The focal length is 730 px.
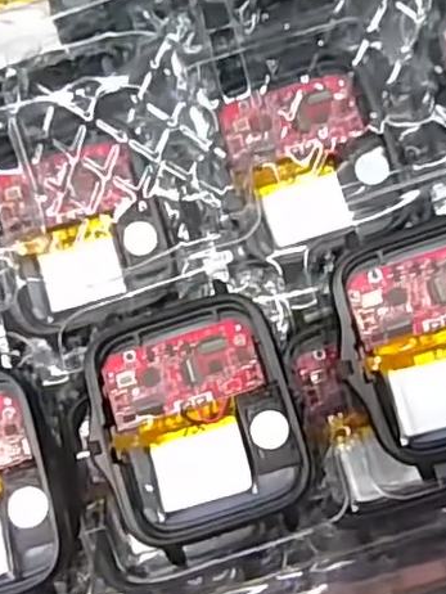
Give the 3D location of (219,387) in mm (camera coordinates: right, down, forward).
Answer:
(-1, 18, 142)

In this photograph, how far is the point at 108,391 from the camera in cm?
14.3

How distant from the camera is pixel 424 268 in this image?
137mm

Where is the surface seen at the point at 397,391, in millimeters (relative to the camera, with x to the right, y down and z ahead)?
(33, 18, 137)

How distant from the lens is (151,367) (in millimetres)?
143

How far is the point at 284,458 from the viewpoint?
13.7 cm

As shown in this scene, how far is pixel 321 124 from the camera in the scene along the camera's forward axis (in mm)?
159

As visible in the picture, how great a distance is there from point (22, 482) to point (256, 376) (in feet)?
0.163

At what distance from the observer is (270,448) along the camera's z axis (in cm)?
13.7

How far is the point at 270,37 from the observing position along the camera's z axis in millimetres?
156

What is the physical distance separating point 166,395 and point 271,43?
0.078 m

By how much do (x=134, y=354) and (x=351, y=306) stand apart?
0.143ft

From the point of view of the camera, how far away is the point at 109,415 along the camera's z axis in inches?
5.57

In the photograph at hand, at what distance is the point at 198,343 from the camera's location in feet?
0.472

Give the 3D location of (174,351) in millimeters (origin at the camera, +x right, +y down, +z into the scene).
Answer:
(-10, 11, 144)
